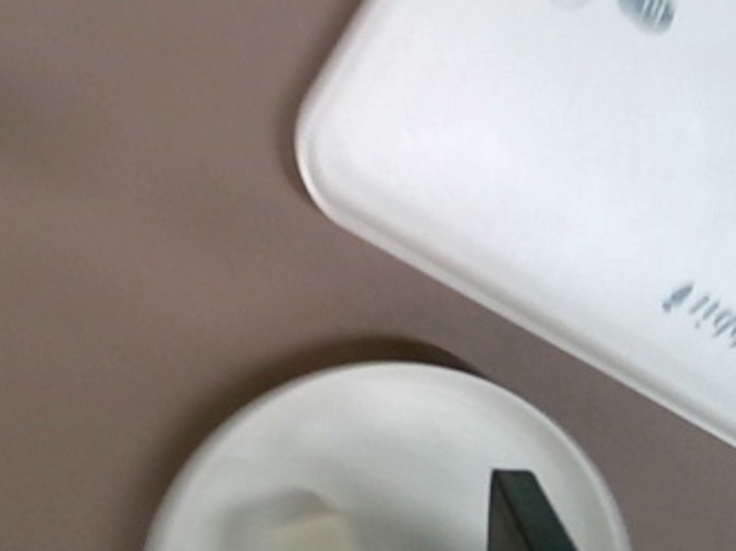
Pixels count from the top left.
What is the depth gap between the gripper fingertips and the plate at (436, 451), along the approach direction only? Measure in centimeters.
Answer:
21.1 cm
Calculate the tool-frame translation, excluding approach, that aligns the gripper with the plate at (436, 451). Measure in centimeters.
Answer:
7.5 cm to the right, 7.1 cm down
